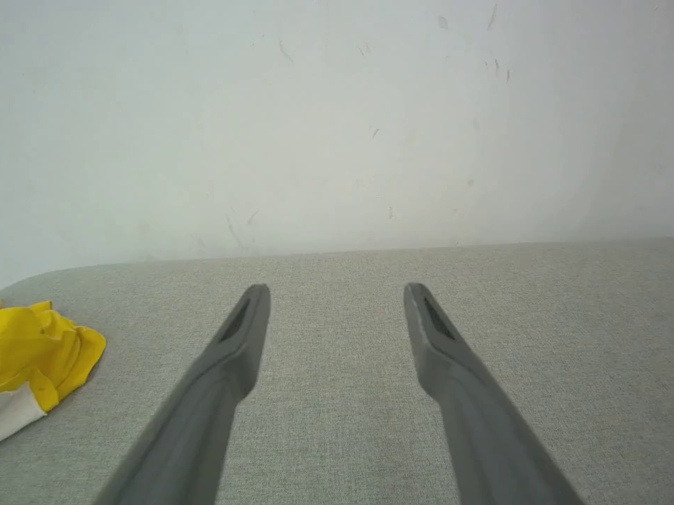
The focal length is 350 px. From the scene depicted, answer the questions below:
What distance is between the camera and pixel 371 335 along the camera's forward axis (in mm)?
297

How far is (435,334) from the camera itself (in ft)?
0.262

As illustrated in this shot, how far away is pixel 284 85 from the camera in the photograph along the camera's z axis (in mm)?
458

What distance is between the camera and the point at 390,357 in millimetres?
274

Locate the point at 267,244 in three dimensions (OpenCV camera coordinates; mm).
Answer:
(-118, -14, 594)

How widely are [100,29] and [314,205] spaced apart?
1.169ft

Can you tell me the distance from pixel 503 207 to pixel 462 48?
0.257 metres

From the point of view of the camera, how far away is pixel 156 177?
1.729 ft

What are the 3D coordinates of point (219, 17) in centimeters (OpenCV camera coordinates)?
(-14.5, -28.9, 41.5)

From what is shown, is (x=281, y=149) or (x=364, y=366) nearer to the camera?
(x=364, y=366)

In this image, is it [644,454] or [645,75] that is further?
[645,75]

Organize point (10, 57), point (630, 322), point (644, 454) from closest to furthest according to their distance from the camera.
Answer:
point (644, 454) < point (630, 322) < point (10, 57)

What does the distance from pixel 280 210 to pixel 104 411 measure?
366 millimetres

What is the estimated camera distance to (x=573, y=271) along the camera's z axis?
0.380 metres

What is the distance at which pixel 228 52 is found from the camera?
43.6 cm

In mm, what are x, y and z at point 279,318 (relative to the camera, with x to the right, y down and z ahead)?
(-54, 61, 326)

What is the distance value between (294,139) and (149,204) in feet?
0.840

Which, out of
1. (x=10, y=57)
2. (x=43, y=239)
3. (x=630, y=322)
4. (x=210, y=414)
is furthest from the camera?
(x=43, y=239)

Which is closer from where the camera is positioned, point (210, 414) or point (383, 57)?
point (210, 414)

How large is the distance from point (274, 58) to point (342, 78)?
0.091 meters

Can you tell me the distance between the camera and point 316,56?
1.440 feet

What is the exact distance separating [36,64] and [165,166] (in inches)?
7.76

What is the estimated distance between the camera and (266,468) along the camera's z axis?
0.686ft
